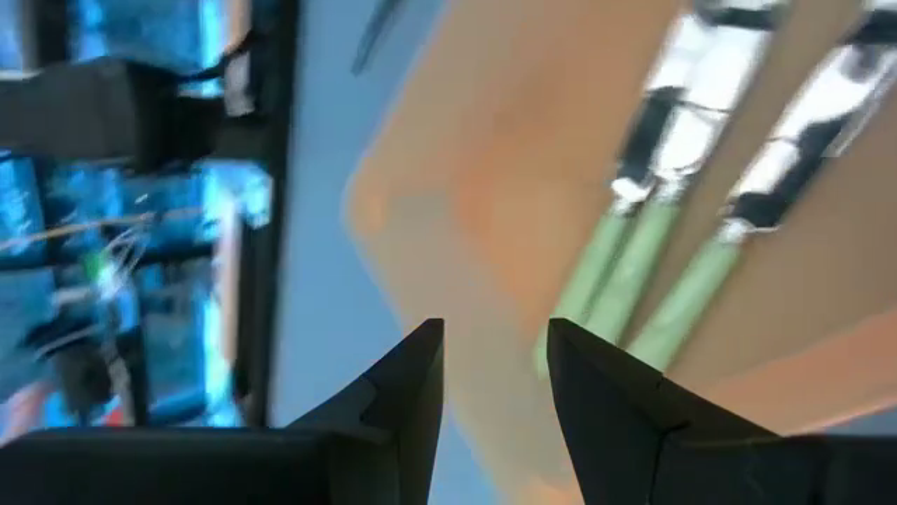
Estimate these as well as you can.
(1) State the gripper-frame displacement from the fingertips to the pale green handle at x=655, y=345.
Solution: 7.8 cm to the right; 4.8 cm down; 7.6 cm forward
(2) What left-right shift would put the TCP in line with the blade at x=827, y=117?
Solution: 11.6 cm to the right
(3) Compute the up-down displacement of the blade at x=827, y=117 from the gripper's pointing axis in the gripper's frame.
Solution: 4.8 cm up
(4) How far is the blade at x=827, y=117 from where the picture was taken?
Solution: 15.1 cm
